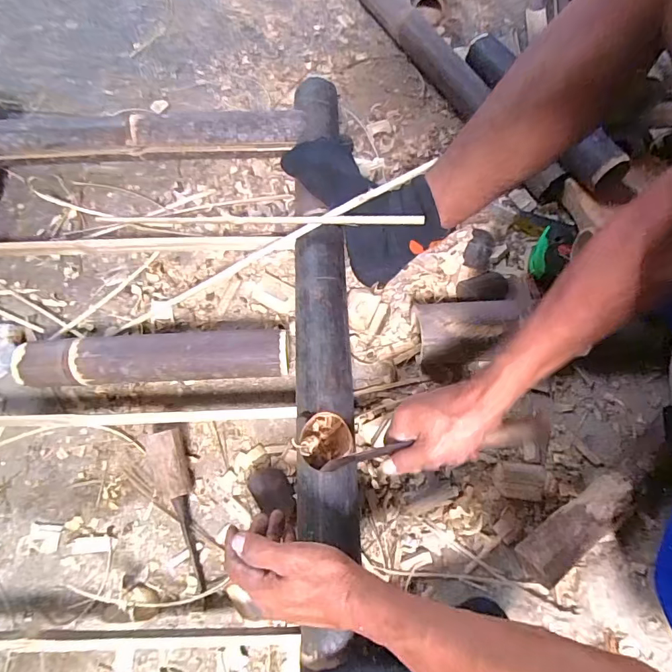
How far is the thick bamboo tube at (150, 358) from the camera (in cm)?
55.0
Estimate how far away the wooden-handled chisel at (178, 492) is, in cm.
51.3
